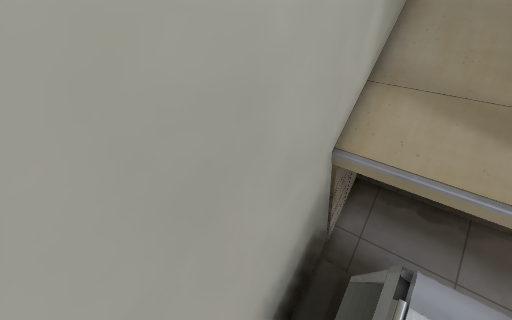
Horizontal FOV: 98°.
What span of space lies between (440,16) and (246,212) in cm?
58.5

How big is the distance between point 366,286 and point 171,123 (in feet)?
2.178

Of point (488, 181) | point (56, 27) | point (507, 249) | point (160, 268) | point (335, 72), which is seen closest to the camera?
point (56, 27)

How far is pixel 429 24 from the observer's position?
1.490 feet

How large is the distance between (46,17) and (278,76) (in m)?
0.107

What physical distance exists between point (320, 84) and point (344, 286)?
1.108 meters

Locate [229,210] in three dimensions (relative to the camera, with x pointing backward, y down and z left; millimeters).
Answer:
(-141, 32, 17)

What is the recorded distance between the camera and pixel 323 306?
1015mm

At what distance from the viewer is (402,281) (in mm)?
342

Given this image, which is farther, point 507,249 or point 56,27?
point 507,249

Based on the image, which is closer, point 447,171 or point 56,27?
point 56,27

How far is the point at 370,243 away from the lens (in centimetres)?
117.0

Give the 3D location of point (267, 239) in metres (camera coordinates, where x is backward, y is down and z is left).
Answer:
(-0.238, 0.085, -0.012)

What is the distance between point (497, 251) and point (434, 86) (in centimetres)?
116.1

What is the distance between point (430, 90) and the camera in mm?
385

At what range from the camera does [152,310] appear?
11.0 centimetres

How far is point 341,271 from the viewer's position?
1.060 meters

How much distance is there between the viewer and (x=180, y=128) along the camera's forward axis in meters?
0.084

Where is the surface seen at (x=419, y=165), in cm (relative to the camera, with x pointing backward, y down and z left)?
(-33.2, 0.8, -24.3)

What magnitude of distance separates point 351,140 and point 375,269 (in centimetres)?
102.9

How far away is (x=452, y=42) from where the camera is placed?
419 mm

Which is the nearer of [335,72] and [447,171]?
[335,72]

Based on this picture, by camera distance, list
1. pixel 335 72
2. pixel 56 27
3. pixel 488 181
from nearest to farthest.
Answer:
1. pixel 56 27
2. pixel 335 72
3. pixel 488 181
